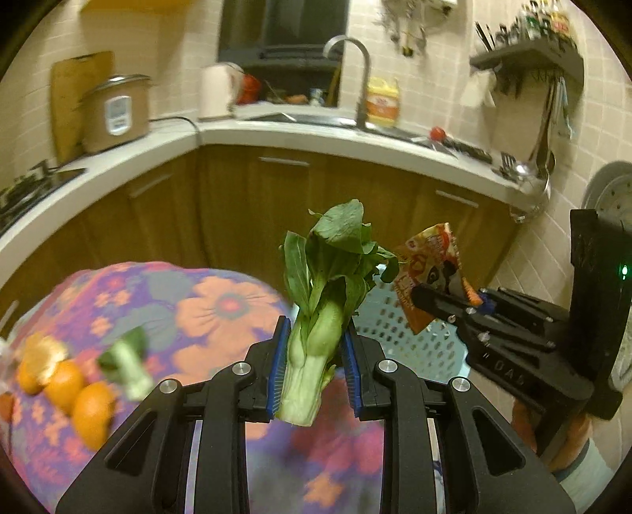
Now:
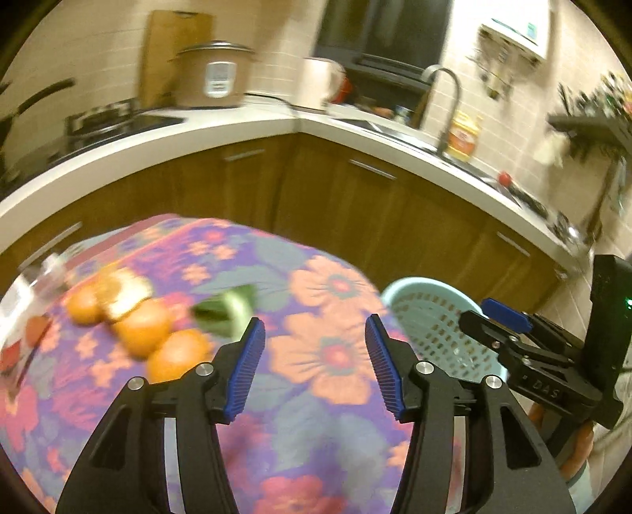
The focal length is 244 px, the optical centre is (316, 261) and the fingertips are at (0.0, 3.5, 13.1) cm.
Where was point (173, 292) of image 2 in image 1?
[85, 349]
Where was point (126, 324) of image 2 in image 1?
[51, 388]
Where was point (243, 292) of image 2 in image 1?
[130, 338]
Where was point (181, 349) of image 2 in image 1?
[90, 403]
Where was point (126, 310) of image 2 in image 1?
[50, 376]
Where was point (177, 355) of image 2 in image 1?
[87, 410]
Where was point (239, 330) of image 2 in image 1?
[129, 377]
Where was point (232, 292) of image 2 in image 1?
[122, 340]
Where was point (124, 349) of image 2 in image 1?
[60, 410]
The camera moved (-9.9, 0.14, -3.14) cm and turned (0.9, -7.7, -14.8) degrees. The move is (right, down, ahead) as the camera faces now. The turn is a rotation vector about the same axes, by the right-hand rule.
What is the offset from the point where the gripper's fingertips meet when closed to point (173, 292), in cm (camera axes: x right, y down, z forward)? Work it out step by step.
In image 1: (85, 349)
Lens distortion: too large to triangulate
Depth by eye ≈ 23.4 cm
Right of the camera ≈ -15.7 cm
Down from the camera ≈ 3.4 cm
Offset = (right, down, depth) − fingertips = (-15.7, 3.4, 23.4) − (0.0, 3.5, 13.1) = (-15.7, -0.1, 10.3) cm
Would the fingertips close on that exact spot? no
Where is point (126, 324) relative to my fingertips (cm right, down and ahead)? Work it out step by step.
In image 1: (51, 388)
Lens distortion: too large to triangulate
Depth by eye ≈ 15.9 cm
Right of the camera ≈ -16.5 cm
Down from the camera ≈ 5.5 cm
Offset = (right, down, depth) − fingertips = (-16.5, 5.5, 15.9) − (0.0, 3.5, 13.1) = (-16.5, 2.0, 2.8) cm
Would the fingertips close on that exact spot? no
